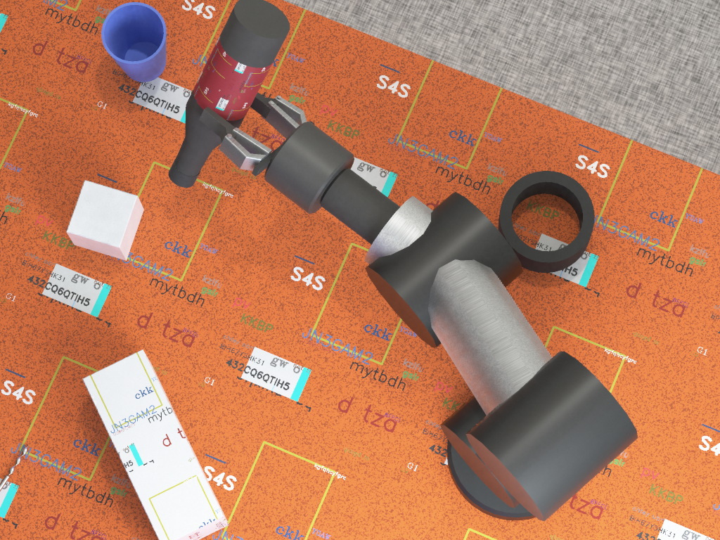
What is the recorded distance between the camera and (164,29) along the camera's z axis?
240.6 cm

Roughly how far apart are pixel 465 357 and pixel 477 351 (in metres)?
0.019

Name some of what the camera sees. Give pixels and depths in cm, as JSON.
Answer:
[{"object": "cup", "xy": [136, 40], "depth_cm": 249.2}, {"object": "bottle", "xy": [229, 81], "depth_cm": 227.4}]

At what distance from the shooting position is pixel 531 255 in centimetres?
238.6

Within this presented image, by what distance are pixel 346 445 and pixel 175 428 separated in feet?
0.620

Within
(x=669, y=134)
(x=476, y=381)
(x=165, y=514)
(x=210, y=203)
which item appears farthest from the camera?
(x=669, y=134)

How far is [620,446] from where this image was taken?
6.837 feet

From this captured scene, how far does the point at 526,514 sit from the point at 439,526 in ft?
0.318

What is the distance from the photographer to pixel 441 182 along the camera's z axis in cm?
245.7

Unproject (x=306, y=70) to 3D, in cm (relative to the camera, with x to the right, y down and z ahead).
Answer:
(-5.9, -22.0, 249.0)

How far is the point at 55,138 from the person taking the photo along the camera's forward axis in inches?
97.59

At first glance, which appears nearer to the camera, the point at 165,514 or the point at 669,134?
the point at 165,514

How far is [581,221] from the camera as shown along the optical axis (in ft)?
7.907

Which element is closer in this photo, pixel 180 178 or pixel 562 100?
pixel 180 178

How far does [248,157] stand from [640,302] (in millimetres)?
463

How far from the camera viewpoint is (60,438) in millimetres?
2402

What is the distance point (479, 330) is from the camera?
2165 mm

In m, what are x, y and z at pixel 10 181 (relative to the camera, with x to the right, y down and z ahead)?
(-0.382, -0.096, 2.469)
